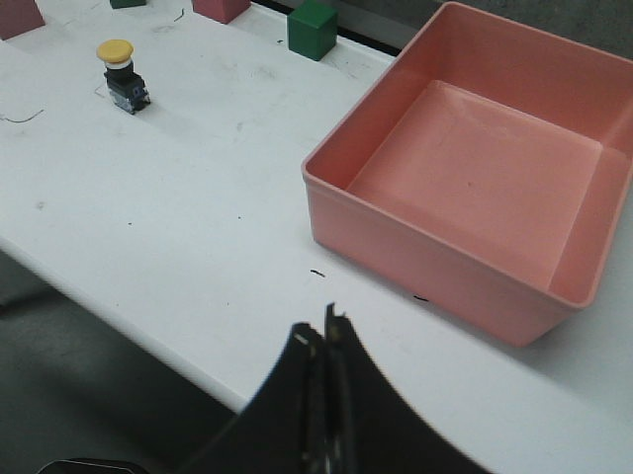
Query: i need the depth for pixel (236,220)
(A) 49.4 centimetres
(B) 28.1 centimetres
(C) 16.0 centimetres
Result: (A) 49.4 centimetres
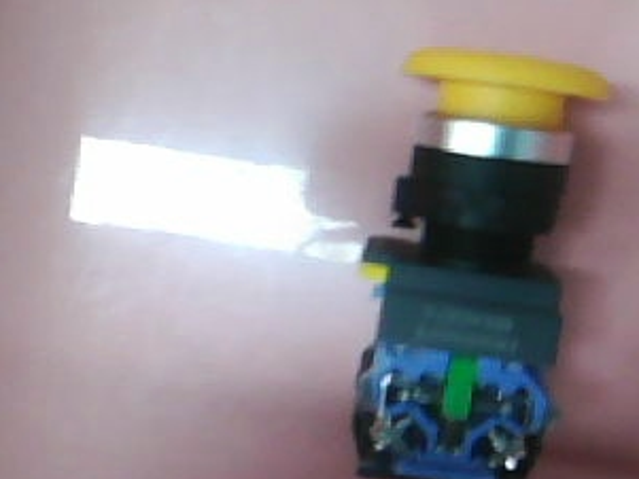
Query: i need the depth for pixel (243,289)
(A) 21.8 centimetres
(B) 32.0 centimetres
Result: (A) 21.8 centimetres
